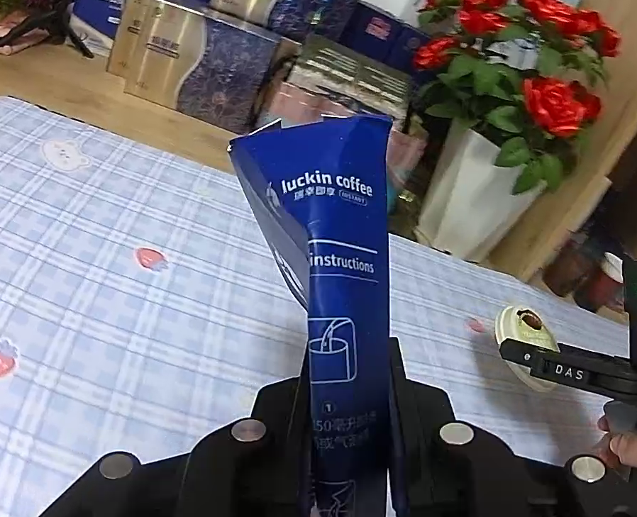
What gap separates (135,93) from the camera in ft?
2.064

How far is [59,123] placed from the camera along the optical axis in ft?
1.423

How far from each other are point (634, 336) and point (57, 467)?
1.253 feet

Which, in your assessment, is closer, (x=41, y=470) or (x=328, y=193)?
(x=328, y=193)

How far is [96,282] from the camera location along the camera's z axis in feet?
1.004

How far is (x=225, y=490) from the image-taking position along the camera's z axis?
0.063 metres

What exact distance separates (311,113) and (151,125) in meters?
0.250

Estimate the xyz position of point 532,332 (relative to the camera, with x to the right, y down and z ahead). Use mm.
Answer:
(198, 71, 369)

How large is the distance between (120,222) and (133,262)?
0.052m

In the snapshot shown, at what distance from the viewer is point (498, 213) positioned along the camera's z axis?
58.4cm

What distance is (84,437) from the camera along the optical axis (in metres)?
0.214

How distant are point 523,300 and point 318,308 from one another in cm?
58.5

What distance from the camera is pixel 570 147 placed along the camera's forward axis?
19.71 inches

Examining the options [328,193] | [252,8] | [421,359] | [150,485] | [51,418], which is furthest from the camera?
[252,8]

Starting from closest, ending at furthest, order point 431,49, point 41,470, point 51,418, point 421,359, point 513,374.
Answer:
point 41,470, point 51,418, point 421,359, point 513,374, point 431,49

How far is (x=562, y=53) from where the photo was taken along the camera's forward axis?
0.417m

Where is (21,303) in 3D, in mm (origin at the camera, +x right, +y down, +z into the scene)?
(-211, 35, 257)

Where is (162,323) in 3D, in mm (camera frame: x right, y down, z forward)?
(-115, 49, 307)

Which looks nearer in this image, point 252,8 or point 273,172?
point 273,172

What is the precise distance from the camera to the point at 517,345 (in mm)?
325

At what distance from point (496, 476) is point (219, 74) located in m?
0.655

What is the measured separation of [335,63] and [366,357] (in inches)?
23.96

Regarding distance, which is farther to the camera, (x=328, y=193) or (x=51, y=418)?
(x=51, y=418)
